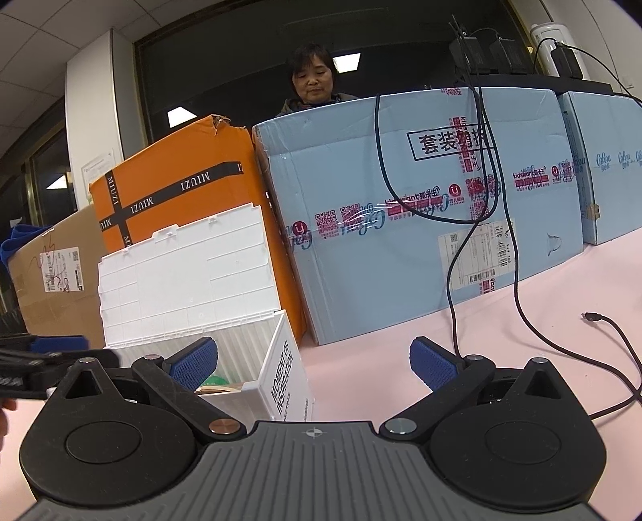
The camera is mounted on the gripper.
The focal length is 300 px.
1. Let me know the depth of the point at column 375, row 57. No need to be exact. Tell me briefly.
Roughly 277 centimeters.
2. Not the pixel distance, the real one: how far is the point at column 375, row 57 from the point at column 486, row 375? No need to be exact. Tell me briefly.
Somewhere around 370 centimeters.
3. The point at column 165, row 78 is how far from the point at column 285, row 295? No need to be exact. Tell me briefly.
Best guess: 273 centimeters.
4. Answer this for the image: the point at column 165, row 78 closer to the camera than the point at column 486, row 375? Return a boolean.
False
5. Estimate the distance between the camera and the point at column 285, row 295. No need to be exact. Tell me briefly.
35 centimeters or so.
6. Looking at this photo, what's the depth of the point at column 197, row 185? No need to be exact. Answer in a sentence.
The depth is 29 centimeters.
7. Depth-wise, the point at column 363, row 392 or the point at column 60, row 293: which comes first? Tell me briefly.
Closer: the point at column 363, row 392
